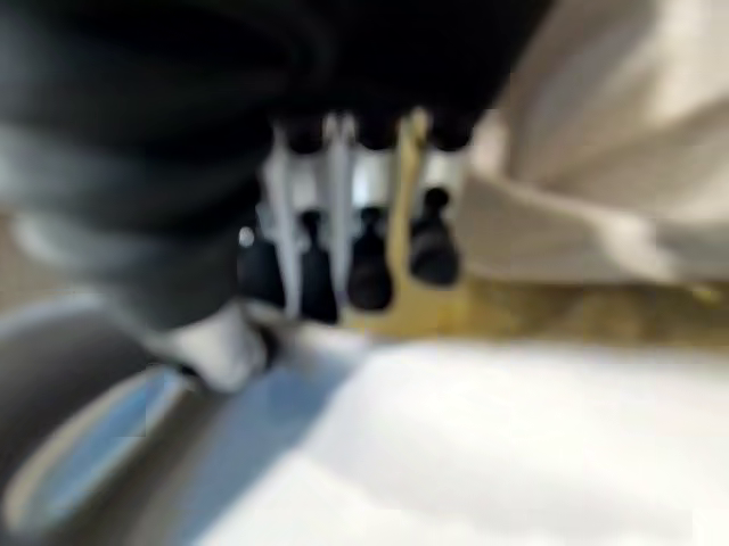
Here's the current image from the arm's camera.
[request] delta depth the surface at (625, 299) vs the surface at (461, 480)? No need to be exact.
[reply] ~7cm
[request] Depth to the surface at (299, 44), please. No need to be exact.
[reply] ~5cm
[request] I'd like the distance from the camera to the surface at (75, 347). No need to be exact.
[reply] ~8cm
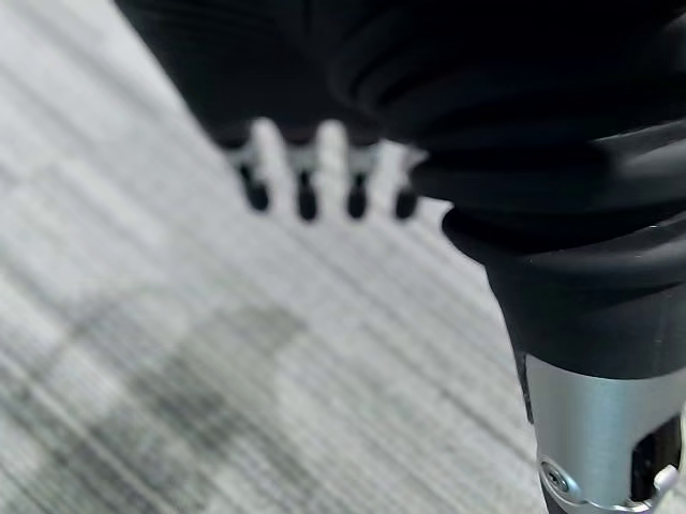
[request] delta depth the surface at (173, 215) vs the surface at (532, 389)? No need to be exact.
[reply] ~20cm
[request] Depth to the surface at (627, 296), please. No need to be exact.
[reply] ~7cm
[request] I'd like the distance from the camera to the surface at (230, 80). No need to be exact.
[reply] ~9cm
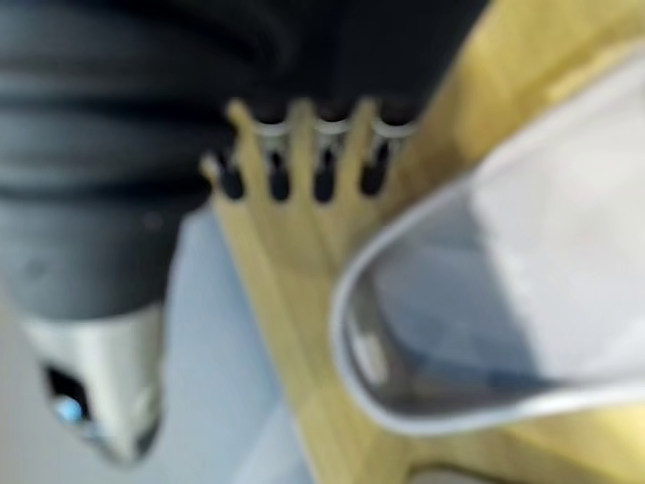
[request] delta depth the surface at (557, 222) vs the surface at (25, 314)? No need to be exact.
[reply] ~10cm
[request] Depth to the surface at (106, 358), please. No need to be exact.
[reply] ~8cm
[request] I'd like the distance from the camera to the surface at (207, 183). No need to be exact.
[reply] ~7cm
